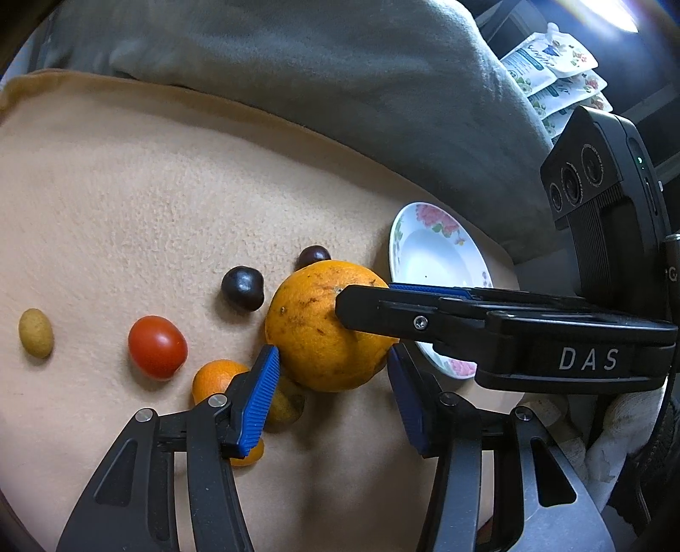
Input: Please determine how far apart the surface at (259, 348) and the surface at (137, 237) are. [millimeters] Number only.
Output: 105
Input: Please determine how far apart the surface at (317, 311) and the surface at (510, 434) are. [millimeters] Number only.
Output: 93
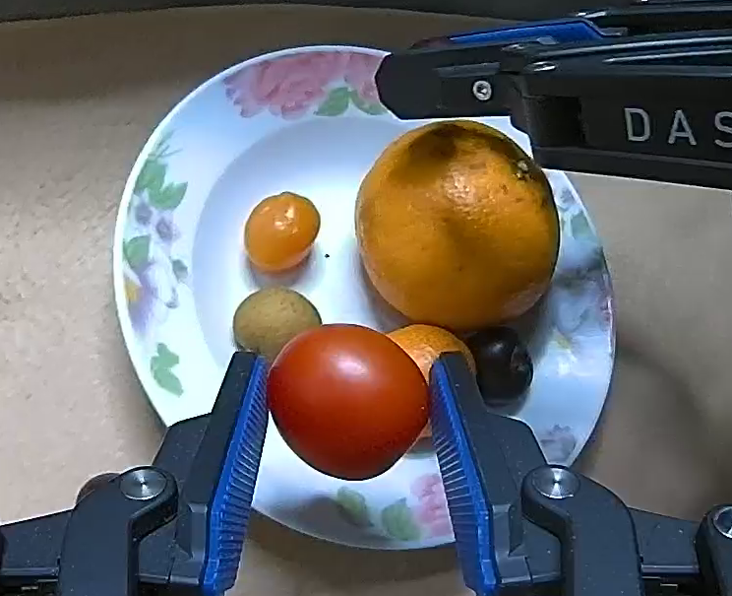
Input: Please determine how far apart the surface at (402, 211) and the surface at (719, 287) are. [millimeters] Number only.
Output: 213
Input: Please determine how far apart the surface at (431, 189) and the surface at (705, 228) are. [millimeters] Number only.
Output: 210
